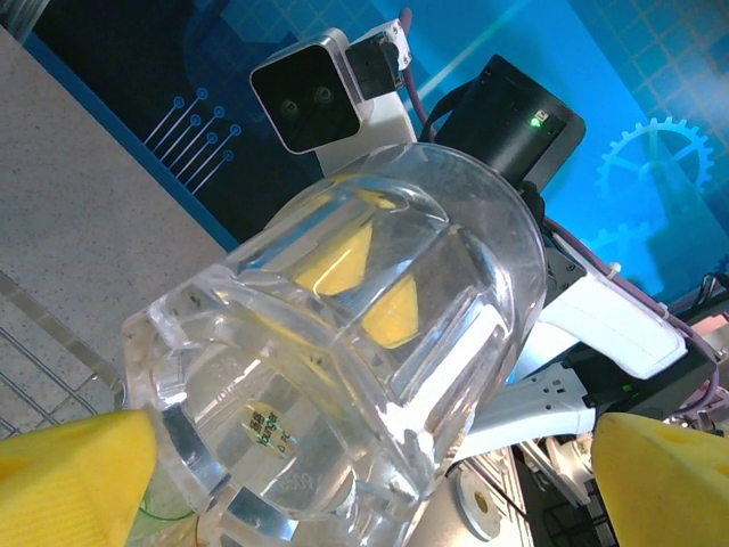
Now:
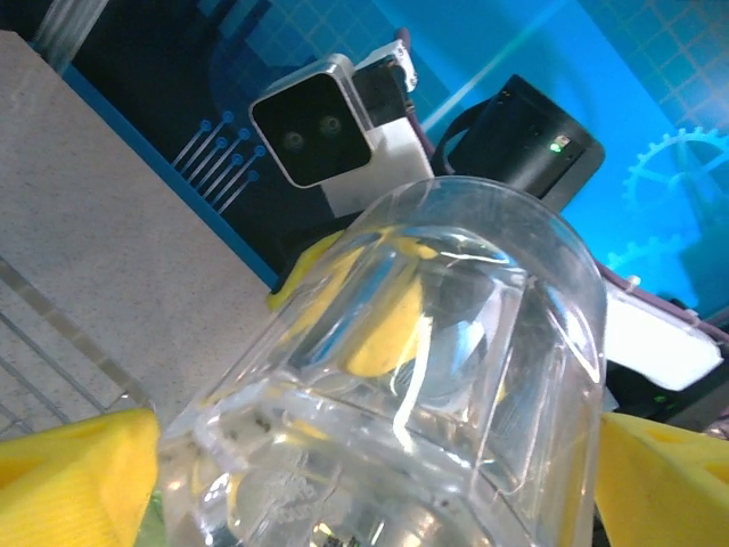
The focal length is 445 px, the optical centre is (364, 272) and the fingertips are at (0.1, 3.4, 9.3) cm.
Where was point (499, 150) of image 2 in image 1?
[482, 127]
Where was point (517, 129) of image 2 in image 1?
[498, 106]
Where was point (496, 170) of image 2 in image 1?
[479, 145]
